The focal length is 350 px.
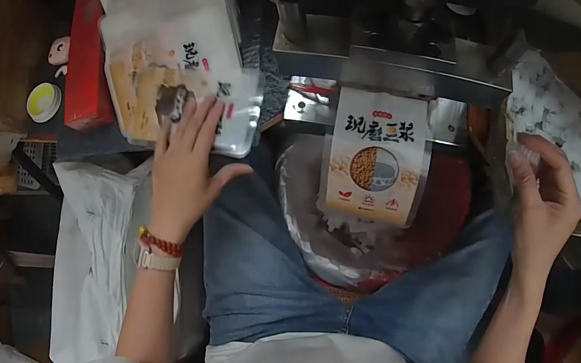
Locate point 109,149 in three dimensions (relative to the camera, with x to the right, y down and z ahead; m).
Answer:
(-0.239, -0.046, 0.420)

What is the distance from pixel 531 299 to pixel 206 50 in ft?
1.455

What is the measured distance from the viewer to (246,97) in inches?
16.21

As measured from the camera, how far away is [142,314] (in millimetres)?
353

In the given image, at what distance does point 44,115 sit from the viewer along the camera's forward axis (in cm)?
43.2

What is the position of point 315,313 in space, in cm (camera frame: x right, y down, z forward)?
(3.7, 19.6, 49.5)

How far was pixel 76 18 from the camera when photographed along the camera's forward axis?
1.318 feet

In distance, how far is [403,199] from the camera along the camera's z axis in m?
0.361

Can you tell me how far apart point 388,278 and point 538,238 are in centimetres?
33.2

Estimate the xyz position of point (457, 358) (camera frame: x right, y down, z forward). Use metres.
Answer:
(0.259, 0.270, 0.449)

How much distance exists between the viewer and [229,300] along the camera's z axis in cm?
49.8

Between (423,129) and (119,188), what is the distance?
441mm

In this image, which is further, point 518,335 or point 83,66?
point 83,66

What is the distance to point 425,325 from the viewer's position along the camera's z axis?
1.488 feet

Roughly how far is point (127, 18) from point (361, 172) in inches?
13.71

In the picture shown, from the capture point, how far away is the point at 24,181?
0.960 m

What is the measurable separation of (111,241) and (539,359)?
0.916 meters

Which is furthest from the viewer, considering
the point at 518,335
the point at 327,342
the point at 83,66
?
the point at 83,66

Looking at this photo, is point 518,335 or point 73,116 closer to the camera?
point 518,335

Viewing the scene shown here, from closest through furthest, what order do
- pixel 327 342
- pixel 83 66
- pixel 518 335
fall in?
pixel 518 335
pixel 327 342
pixel 83 66

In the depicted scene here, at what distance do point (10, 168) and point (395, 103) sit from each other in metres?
0.640

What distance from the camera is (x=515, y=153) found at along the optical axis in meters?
0.259
